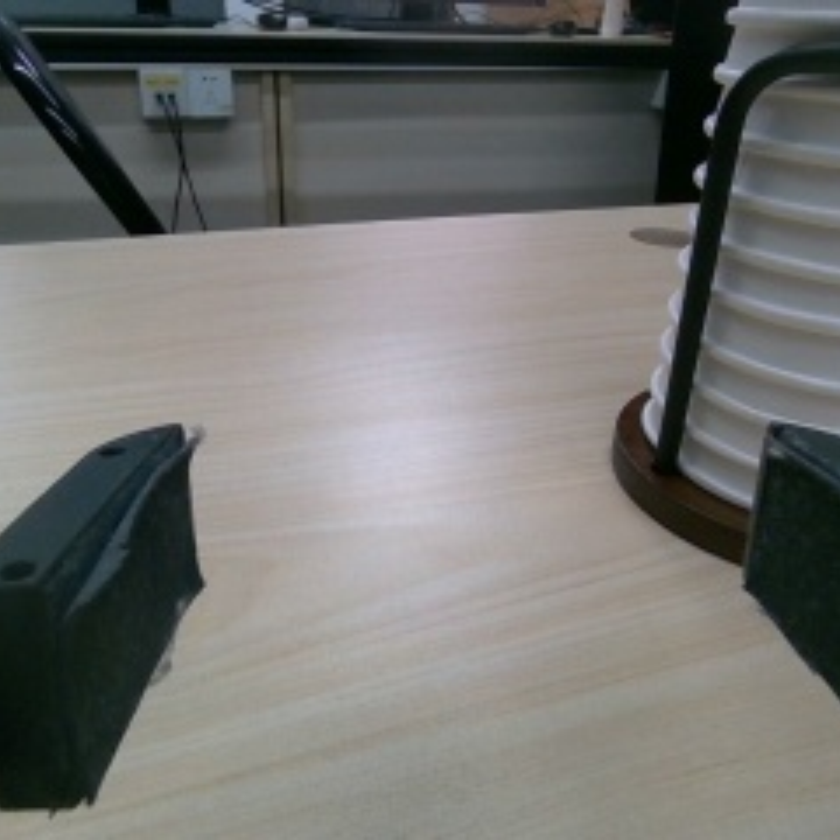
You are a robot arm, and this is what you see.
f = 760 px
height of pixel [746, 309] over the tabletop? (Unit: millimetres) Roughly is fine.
68 mm.
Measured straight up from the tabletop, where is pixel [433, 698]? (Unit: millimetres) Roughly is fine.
0 mm.
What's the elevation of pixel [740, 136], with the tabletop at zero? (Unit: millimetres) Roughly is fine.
109 mm.
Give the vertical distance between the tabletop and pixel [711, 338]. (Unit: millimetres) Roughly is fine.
57 mm.
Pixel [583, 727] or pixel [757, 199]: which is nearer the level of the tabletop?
Pixel [583, 727].
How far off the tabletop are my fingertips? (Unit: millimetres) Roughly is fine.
73 mm.
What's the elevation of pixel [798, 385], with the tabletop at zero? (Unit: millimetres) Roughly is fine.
53 mm.
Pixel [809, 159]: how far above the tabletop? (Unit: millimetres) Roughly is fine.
106 mm.
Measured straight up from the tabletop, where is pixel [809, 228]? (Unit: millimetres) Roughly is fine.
90 mm.
